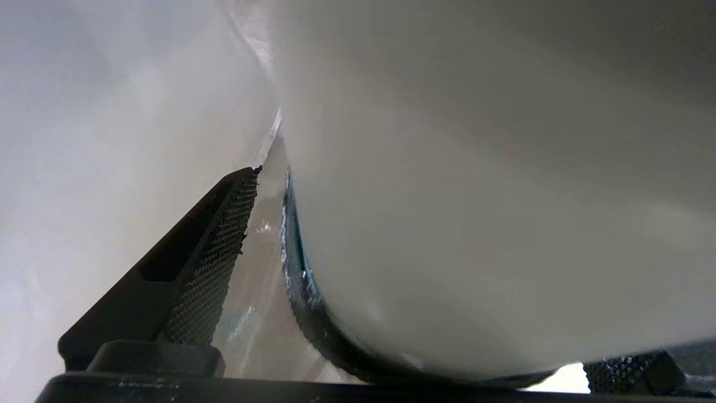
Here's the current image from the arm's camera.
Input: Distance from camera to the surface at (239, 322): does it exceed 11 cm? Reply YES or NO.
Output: YES
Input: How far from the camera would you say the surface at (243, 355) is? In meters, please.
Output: 0.241 m from the camera.
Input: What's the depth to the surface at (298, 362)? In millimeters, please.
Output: I'd estimate 241 mm.
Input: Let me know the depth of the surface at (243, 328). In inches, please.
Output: 9.8 in or so.
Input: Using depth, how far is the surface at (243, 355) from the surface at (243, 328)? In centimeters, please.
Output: Just about 1.8 cm.
